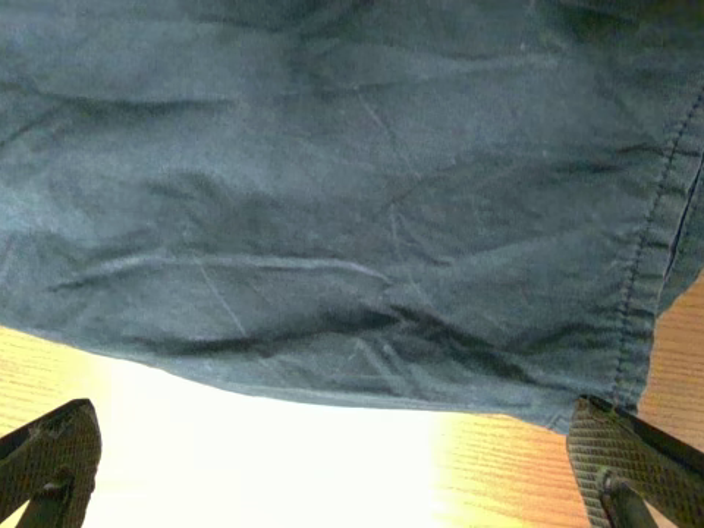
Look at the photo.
The spot at pixel x=5, y=465 and the stitched hem at x=666, y=219 are 22.5 centimetres apart.
The spot at pixel x=679, y=497 and the spot at pixel x=552, y=298 sit about 15.1 centimetres from each other.
Of the spot at pixel x=134, y=368 and the stitched hem at x=666, y=219, the camera is closer to the stitched hem at x=666, y=219.
In terms of distance to the camera, between the spot at pixel x=5, y=465 and the spot at pixel x=12, y=288 the larger belongs to the spot at pixel x=12, y=288.
Looking through the camera, the spot at pixel x=552, y=298 is about 21.3 centimetres away.
From the lens, the spot at pixel x=679, y=497 is about 6.9 centimetres away.
